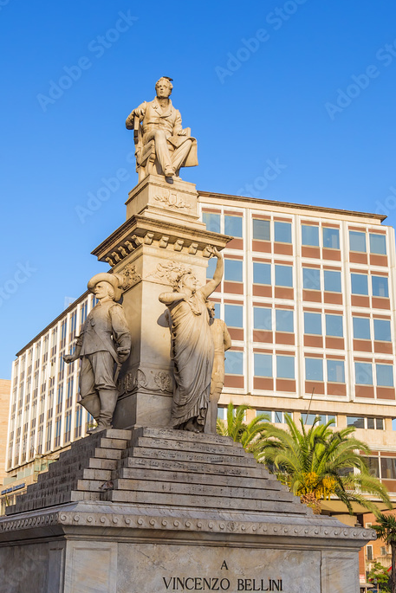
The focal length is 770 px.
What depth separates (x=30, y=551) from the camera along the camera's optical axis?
432 inches

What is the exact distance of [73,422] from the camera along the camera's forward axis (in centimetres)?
6192

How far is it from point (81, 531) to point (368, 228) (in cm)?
5719

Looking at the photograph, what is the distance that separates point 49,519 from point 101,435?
2391 mm

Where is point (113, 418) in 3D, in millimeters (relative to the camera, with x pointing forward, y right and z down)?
(13285, -1483, 2132)

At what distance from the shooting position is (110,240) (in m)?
14.4

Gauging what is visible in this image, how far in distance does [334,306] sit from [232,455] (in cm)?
4945

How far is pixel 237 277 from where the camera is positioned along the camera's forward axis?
58.8 metres

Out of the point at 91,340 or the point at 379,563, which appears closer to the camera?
the point at 91,340

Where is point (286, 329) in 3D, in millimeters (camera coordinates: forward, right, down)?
(58676, 6713, 2514)

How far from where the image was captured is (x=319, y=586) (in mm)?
11378

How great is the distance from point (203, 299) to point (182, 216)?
194 centimetres

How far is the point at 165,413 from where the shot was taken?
12.8 meters

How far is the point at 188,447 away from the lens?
12027 mm

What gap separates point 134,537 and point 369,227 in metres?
56.8

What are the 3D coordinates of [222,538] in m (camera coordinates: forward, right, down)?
(10.68, 0.35, 3.43)

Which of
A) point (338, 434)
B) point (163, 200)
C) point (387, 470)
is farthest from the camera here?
point (387, 470)

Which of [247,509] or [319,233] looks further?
[319,233]

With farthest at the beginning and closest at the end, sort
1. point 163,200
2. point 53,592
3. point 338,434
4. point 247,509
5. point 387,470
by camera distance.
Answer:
point 387,470, point 338,434, point 163,200, point 247,509, point 53,592

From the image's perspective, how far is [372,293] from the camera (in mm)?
62159

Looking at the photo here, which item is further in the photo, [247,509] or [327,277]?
[327,277]

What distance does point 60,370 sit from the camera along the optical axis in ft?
222

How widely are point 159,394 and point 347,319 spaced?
162ft
